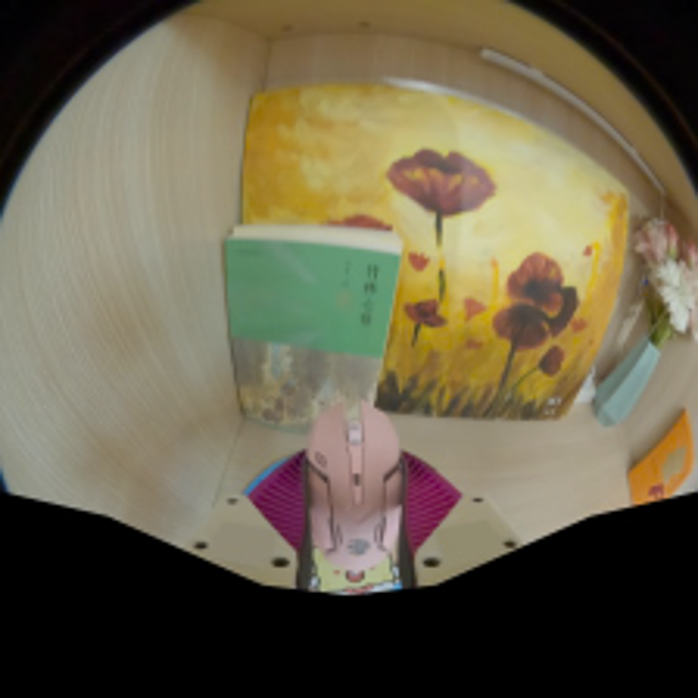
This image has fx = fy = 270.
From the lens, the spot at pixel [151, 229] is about 5 inches away.
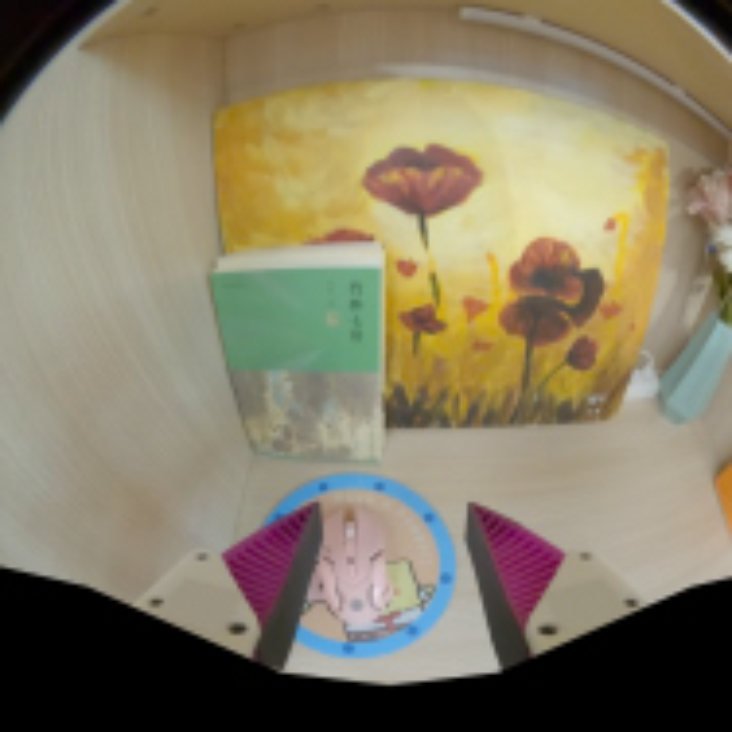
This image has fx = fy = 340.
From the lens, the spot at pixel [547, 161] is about 10 inches away.
